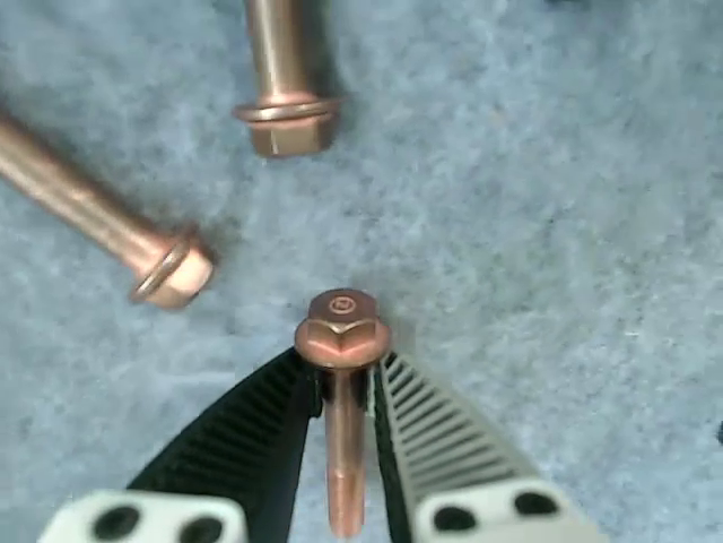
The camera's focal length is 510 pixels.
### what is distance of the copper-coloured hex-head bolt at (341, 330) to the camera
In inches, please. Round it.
roughly 4 inches

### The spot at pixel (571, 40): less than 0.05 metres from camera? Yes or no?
no

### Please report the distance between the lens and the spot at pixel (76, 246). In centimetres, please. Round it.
roughly 11 centimetres

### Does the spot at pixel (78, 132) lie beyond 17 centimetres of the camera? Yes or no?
no

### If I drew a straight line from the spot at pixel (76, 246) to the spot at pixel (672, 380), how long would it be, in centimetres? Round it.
roughly 17 centimetres

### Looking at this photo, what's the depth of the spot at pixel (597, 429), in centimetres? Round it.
roughly 16 centimetres

